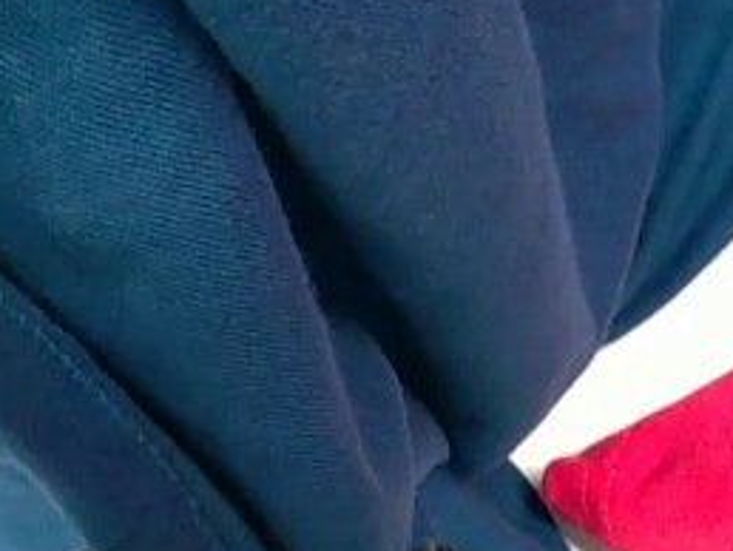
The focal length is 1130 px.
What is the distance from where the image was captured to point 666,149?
32.0 centimetres

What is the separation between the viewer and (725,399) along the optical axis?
0.951 ft

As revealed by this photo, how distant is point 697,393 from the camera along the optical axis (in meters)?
0.298

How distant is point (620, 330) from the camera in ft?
1.030
